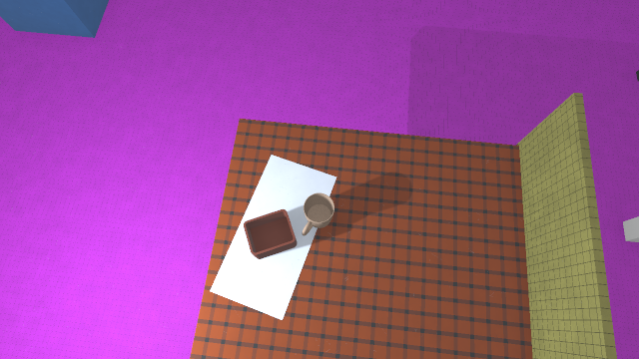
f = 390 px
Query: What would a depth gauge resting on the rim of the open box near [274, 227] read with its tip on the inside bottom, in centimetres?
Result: about 6.9 cm
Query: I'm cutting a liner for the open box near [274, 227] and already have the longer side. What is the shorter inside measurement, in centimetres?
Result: about 8.6 cm
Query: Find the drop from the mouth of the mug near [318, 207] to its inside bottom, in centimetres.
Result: about 8.7 cm
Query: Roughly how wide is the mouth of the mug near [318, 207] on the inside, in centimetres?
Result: about 8.1 cm
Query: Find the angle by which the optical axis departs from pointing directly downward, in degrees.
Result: about 20°
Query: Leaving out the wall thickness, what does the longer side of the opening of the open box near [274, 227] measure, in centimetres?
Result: about 11.2 cm
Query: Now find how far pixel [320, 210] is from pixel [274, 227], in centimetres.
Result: about 14.5 cm
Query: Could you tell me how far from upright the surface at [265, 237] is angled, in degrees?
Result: about 90°
